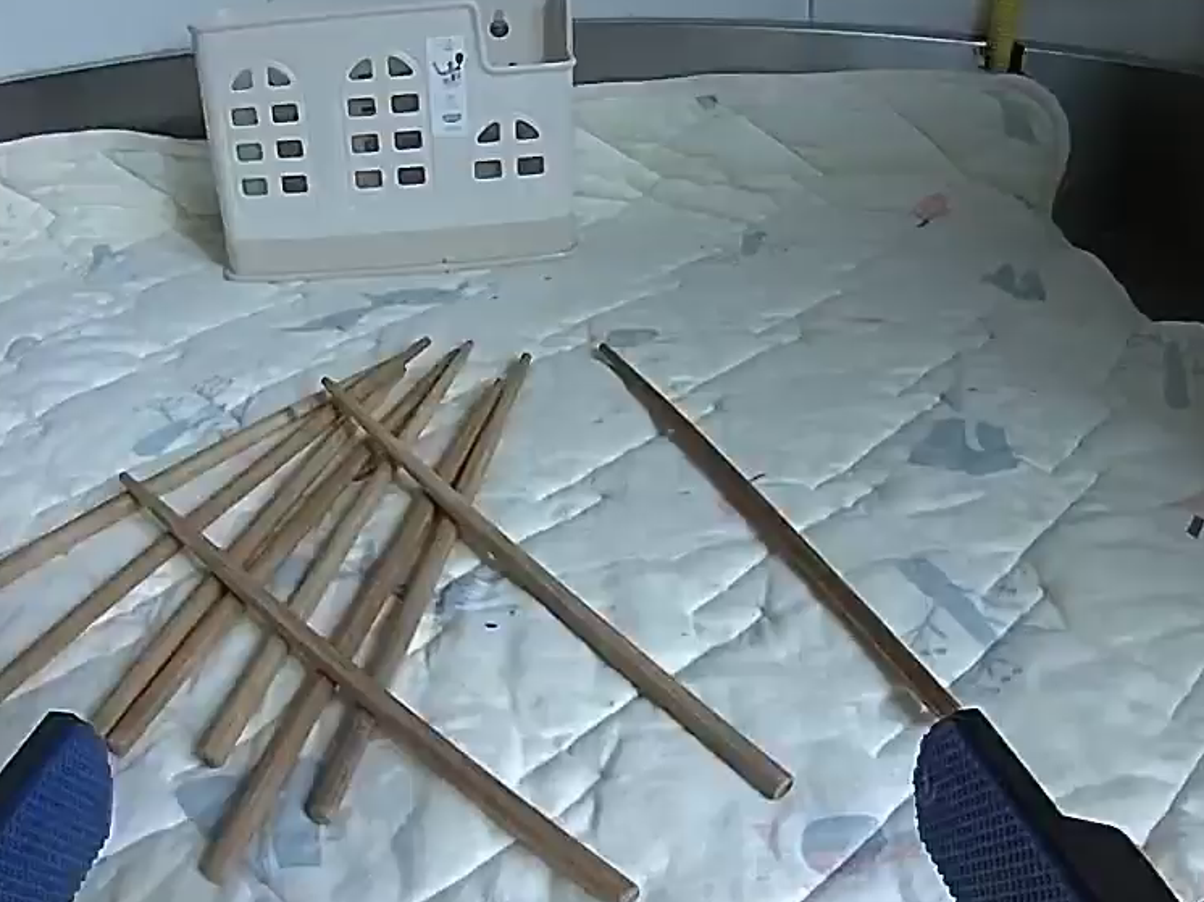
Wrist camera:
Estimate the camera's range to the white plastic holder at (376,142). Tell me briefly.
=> 19 inches, roughly.
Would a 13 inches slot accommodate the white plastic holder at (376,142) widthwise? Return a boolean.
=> True
